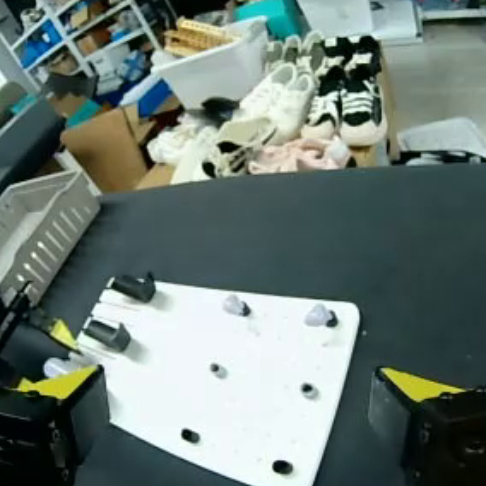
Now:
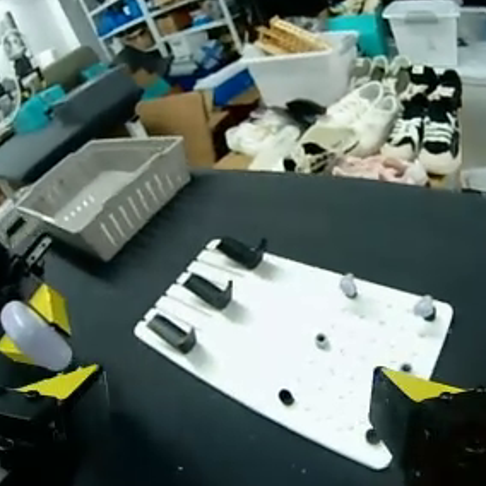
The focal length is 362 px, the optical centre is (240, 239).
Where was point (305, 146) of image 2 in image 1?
[220, 145]
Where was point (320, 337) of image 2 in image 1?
[215, 367]
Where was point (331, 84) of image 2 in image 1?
[244, 75]
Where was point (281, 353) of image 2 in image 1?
[183, 388]
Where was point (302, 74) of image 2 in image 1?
[213, 70]
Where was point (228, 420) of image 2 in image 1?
[144, 460]
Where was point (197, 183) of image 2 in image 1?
[106, 212]
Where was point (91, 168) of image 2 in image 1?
[16, 212]
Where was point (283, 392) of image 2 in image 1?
[185, 431]
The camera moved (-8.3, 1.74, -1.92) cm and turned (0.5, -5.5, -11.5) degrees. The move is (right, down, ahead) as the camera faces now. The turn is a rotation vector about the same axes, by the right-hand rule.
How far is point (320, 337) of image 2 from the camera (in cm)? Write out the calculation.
Same point in image 1: (215, 367)
Lens distortion: too large to triangulate
Depth ≈ 30.2 cm
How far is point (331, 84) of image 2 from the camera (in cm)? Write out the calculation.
Same point in image 1: (244, 75)
Lens distortion: too large to triangulate
Depth ≈ 115.2 cm
